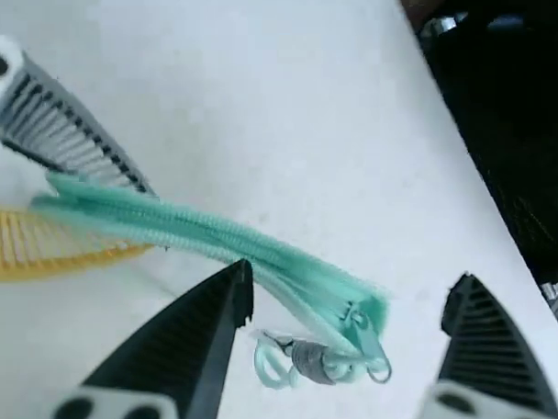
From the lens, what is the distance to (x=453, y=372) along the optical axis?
0.292 ft

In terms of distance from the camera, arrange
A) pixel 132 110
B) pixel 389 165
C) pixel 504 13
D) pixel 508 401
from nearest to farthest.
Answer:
1. pixel 508 401
2. pixel 132 110
3. pixel 389 165
4. pixel 504 13

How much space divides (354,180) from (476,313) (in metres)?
0.336

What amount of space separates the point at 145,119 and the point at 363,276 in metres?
0.251

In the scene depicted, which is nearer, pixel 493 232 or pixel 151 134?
pixel 151 134

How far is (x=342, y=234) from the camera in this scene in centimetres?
41.3

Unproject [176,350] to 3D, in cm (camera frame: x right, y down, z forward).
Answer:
(-2.3, 3.2, 9.4)

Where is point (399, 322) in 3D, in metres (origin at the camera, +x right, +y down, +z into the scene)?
(0.121, 0.113, 0.411)

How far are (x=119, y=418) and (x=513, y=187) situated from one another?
0.699m

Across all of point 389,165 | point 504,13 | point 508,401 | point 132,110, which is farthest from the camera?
point 504,13

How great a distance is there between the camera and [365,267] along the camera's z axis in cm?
41.3

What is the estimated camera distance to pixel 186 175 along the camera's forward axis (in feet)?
1.193

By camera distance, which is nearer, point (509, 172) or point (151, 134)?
point (151, 134)

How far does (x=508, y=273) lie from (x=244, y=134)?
1.162 ft

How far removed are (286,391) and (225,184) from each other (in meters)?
0.187

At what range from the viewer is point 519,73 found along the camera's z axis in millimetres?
585

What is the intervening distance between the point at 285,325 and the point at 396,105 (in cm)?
29.4

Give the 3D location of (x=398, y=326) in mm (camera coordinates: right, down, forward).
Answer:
(119, 116, 409)

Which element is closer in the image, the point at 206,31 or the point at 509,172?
the point at 206,31

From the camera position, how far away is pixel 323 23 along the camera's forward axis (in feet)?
1.564

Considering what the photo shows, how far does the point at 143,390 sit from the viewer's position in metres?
0.082

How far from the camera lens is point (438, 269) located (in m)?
0.450

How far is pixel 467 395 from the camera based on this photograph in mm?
80
